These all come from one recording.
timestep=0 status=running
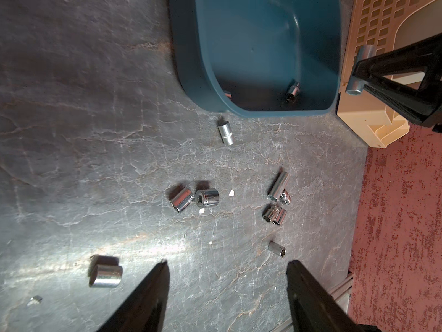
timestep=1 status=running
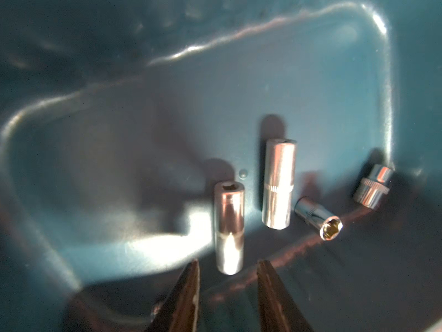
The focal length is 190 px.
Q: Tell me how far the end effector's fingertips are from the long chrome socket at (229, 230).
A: Something like 2 cm.
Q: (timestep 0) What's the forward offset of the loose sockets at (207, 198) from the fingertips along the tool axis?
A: About 10 cm, forward only.
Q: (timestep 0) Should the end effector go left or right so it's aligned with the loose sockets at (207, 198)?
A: From what I can see, left.
